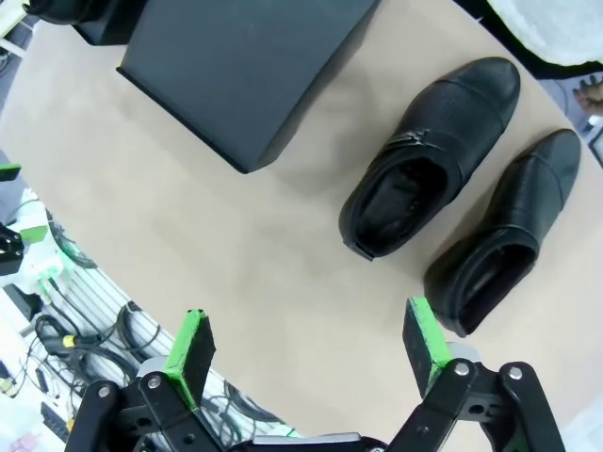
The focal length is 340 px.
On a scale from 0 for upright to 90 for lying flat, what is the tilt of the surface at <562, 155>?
79 degrees
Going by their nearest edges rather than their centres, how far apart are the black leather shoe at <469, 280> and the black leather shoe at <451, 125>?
4.0cm
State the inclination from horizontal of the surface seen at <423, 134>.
59 degrees
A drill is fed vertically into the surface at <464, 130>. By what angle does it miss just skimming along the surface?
57 degrees
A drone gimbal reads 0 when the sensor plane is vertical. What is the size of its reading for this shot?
73 degrees
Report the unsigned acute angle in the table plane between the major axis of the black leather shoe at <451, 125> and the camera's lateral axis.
45 degrees
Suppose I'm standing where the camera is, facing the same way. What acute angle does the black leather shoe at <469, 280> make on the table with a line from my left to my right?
48 degrees
